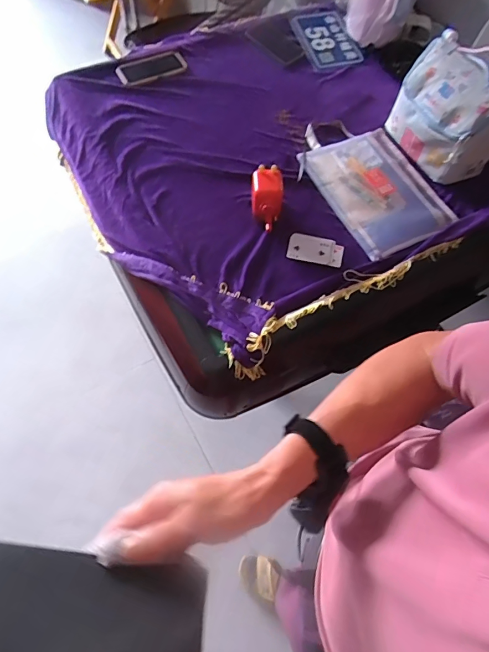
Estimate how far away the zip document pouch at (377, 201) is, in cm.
95.2
